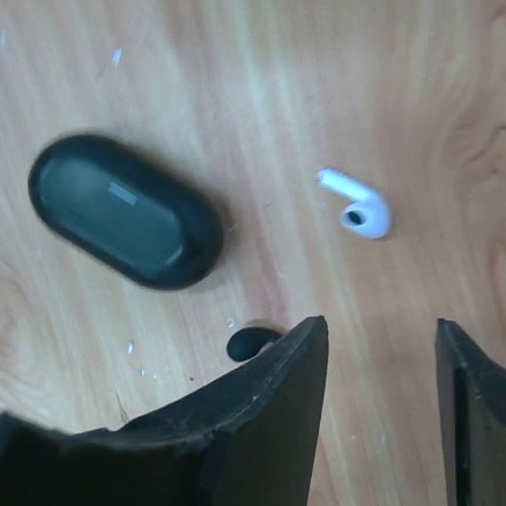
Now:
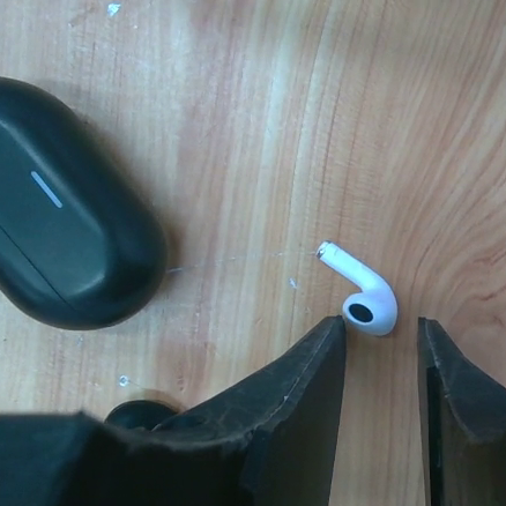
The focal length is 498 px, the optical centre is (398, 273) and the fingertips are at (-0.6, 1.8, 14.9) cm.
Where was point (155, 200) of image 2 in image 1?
[198, 183]
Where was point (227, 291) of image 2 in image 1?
[275, 229]
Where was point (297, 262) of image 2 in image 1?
[316, 188]
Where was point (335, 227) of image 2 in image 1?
[332, 150]
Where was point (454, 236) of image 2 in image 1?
[428, 117]
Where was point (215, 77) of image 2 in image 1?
[203, 75]
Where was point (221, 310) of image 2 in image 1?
[276, 245]
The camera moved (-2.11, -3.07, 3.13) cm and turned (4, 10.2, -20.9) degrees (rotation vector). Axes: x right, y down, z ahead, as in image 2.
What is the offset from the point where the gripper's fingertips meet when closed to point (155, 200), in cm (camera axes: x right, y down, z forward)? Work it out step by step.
Same point in image 1: (198, 183)
Lens distortion: small
Corrected for the turn = (198, 183) rotated by (-4, -10.2, 20.9) degrees = (136, 125)
Shift in y = 125 - 200 = -75 px
Pixels from centre = 125 - 273 = -148 px
Depth = (focal length * move down - pixels from centre * move ahead) / shift = (498 * (-3.07) - (-148) * 3.13) / (-75) = (-1528.86 - (-463.24)) / (-75) = -1065.62 / (-75) = 14.2 cm
Right of the camera = (x - centre x) * depth / focal length = (155 - 398) * 14.2 / 498 = -6.9 cm
Down from the camera = (y - centre y) * depth / focal length = (200 - 273) * 14.2 / 498 = -2.1 cm
From the fingertips = (right, down, depth) - fingertips = (-6.9, -2.1, 14.2) - (-0.6, 1.8, 14.9) = (-6.3, -3.9, -0.7) cm
If I closed now, would that point be between the fingertips? no
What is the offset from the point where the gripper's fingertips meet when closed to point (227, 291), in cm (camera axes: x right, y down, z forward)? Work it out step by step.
Same point in image 1: (275, 229)
Lens distortion: small
Corrected for the turn = (275, 229) rotated by (-4, -10.2, 20.9) degrees = (198, 202)
Shift in y = 202 - 291 = -89 px
Pixels from centre = 202 - 273 = -71 px
Depth = (focal length * move down - pixels from centre * move ahead) / shift = (498 * (-3.07) - (-71) * 3.13) / (-89) = (-1528.86 - (-222.23)) / (-89) = -1306.63 / (-89) = 14.7 cm
Right of the camera = (x - centre x) * depth / focal length = (227 - 398) * 14.7 / 498 = -5.0 cm
Down from the camera = (y - centre y) * depth / focal length = (291 - 273) * 14.7 / 498 = 0.5 cm
From the fingertips = (right, down, depth) - fingertips = (-5.0, 0.5, 14.7) - (-0.6, 1.8, 14.9) = (-4.4, -1.3, -0.2) cm
If I closed now, would that point be between the fingertips? maybe
